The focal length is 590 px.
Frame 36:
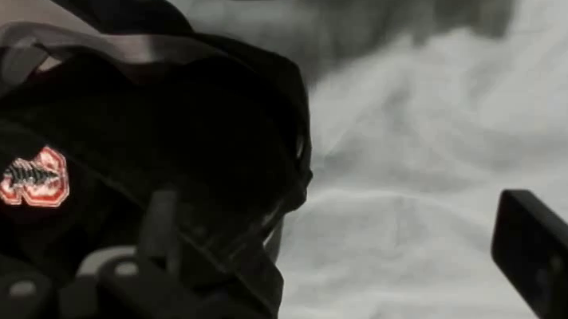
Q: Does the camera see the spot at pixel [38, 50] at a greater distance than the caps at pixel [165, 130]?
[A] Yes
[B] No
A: A
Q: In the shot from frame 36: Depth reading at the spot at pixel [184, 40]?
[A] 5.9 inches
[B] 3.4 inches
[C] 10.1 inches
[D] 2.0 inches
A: C
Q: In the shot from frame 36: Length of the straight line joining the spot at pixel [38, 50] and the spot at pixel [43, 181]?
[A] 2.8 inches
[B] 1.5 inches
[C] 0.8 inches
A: A
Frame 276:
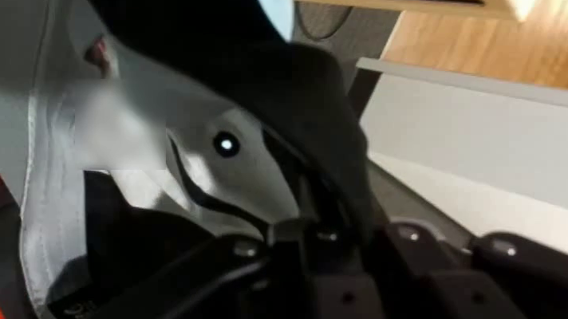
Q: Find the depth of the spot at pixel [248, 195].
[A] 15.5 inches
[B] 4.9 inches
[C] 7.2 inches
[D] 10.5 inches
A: C
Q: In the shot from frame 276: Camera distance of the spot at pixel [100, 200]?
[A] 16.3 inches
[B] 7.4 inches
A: B
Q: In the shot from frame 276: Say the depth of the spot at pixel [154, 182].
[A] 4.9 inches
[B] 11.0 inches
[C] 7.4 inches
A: C
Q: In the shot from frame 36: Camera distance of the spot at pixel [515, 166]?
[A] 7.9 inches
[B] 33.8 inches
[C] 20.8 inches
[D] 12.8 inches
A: D
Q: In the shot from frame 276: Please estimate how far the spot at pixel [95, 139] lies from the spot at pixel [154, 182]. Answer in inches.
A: 0.9 inches.
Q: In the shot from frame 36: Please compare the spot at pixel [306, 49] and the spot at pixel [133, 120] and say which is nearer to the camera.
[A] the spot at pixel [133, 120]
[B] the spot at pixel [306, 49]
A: A
